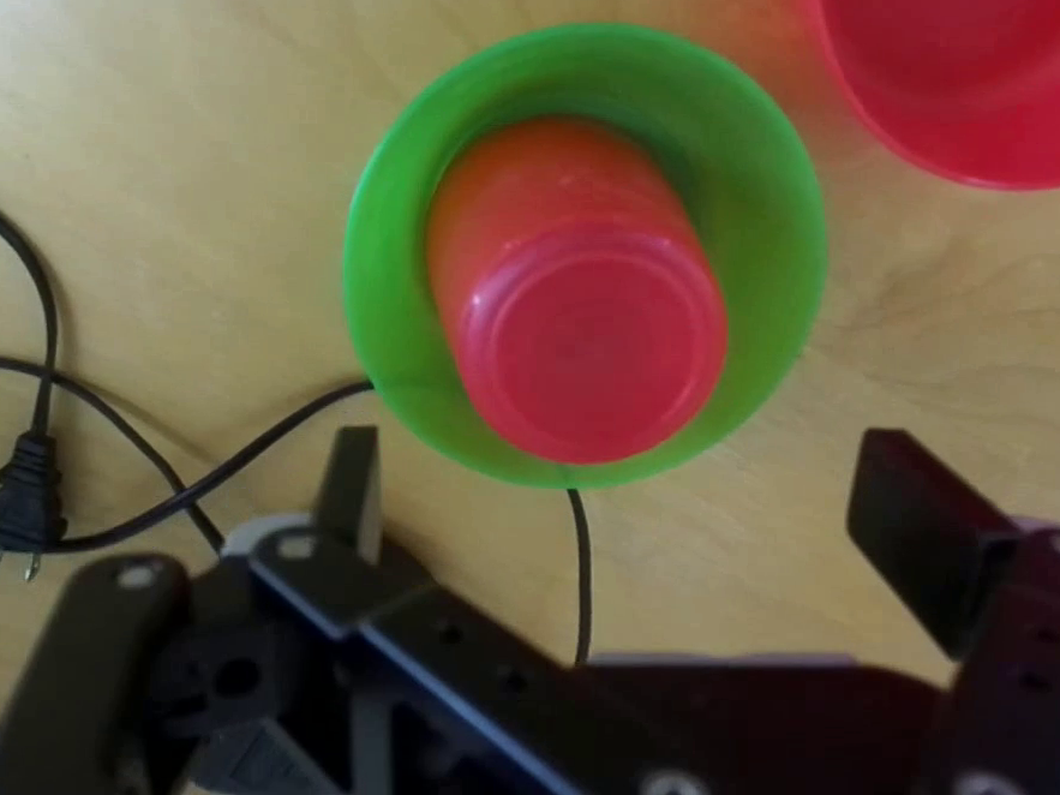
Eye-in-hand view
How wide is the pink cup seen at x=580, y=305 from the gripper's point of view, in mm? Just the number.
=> 56
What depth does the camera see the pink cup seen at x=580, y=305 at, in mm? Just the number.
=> 178
